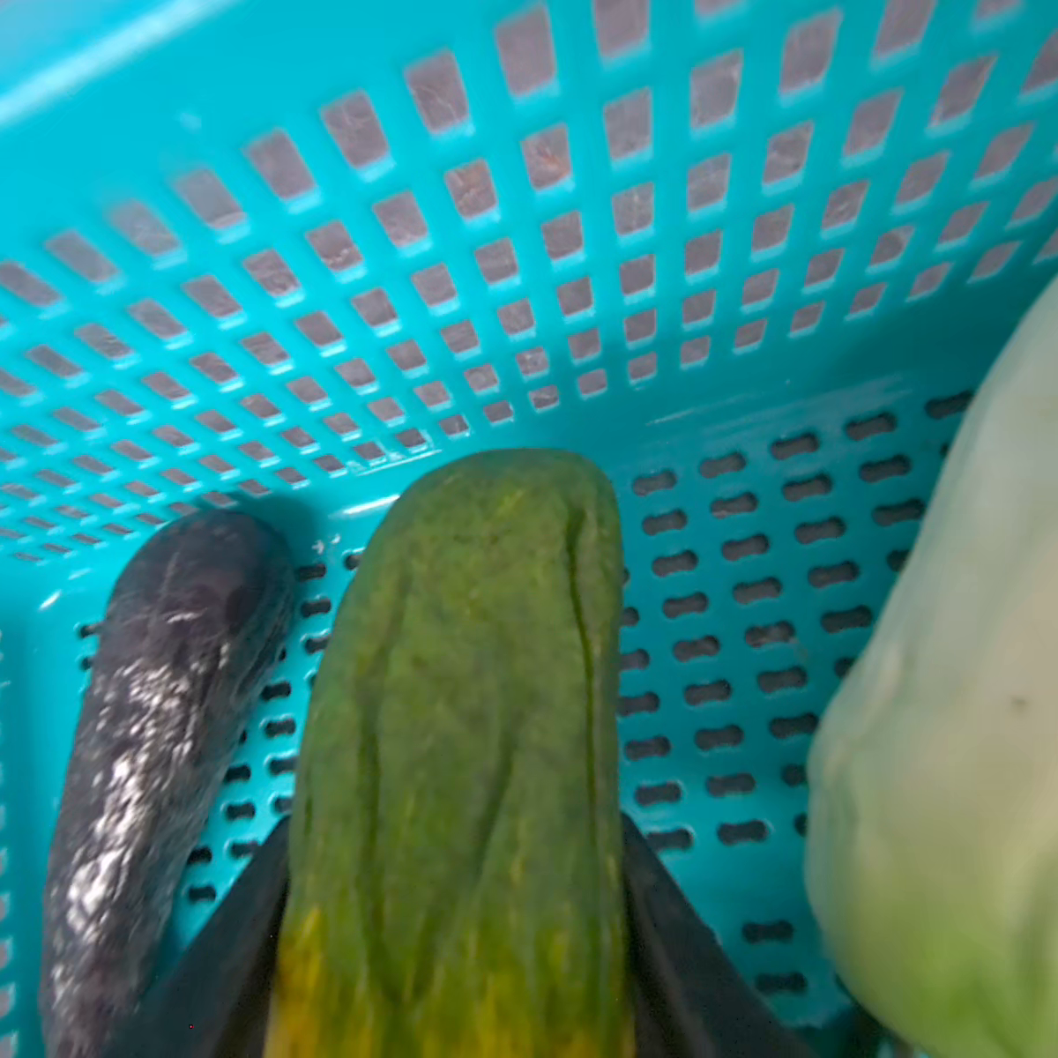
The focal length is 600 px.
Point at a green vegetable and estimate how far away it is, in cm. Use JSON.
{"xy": [455, 931], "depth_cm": 6.4}
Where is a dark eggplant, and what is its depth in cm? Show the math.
Location: (203, 597)
Opposite edges: (70, 755), (209, 809)
Apparent span = sqrt((209 - 70)^2 + (809 - 755)^2) = 149 px
Real span ≈ 3.3 cm
Depth = focal length * real span / apparent span = 600 * 3.3 / 149 = 13.3 cm
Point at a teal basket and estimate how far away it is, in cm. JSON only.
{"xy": [167, 258], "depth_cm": 8.4}
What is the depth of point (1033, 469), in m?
0.08
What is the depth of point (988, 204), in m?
0.10
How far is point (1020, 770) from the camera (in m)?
0.08
